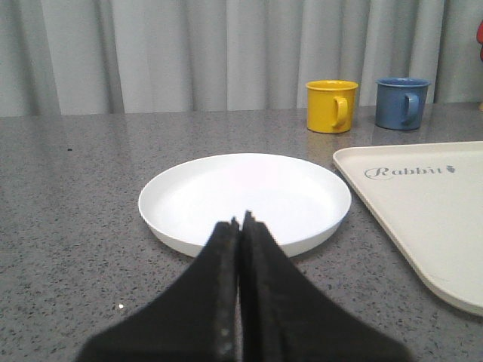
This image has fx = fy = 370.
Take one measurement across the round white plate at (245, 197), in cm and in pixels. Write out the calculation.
Actual size ≈ 17.6 cm
Edges: (137, 205), (351, 205)
Size in the image = 351 - 137 = 214 px
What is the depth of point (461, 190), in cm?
35.4
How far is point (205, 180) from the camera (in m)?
0.39
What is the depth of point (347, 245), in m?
0.28
